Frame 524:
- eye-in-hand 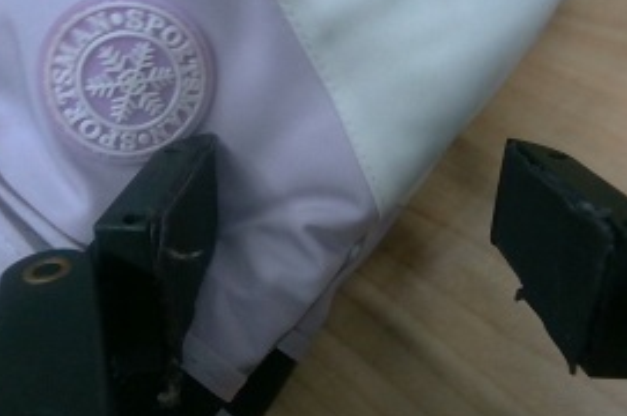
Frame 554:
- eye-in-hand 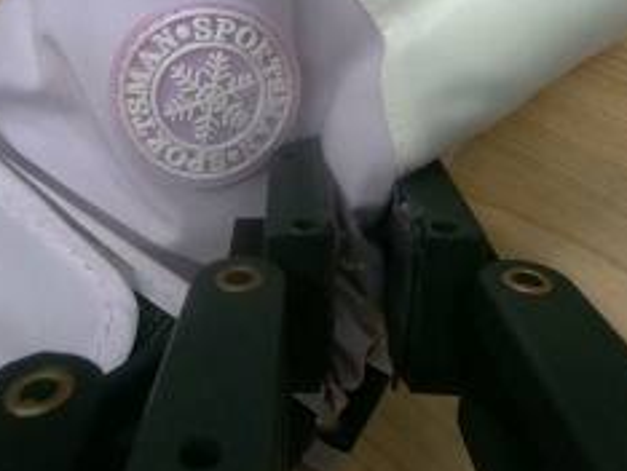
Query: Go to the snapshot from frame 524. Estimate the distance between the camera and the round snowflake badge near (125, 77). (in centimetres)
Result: 8.7 cm.
